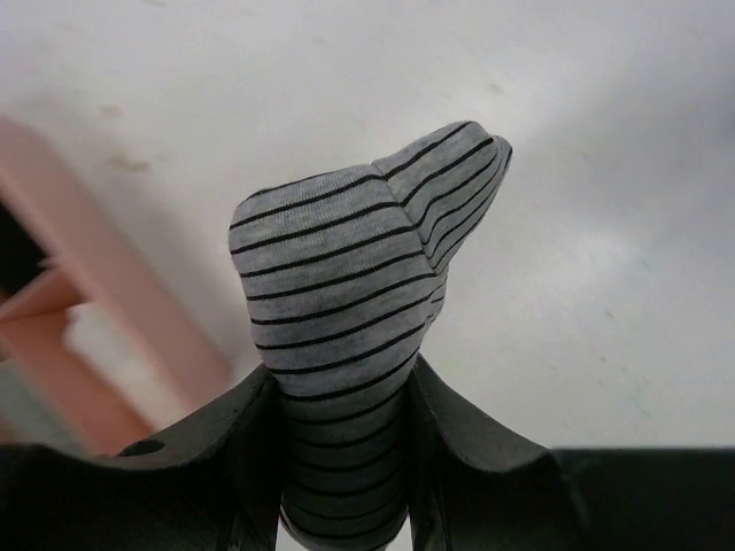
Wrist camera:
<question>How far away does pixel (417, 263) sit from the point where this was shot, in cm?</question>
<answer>Roughly 10.3 cm from the viewpoint.</answer>
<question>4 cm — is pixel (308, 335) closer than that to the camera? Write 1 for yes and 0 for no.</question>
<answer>0</answer>
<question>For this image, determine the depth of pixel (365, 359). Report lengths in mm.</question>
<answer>About 102 mm.</answer>
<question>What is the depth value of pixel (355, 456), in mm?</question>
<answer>About 107 mm.</answer>
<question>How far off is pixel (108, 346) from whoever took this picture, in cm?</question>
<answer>It's roughly 24.4 cm from the lens.</answer>
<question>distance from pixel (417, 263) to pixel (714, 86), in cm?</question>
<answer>Estimated: 29.6 cm.</answer>
